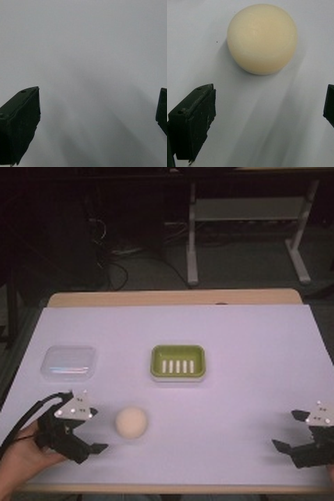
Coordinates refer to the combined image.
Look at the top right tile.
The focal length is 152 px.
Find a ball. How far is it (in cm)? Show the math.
Pixel: (262, 39)
Opposite edges: (227, 39), (296, 39)
Apparent span = 296 - 227 = 69 px
Real span ≈ 6.2 cm
Depth = focal length * real span / apparent span = 152 * 6.2 / 69 = 13.7 cm
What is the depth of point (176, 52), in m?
0.17
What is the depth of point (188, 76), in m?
0.16
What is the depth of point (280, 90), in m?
0.15
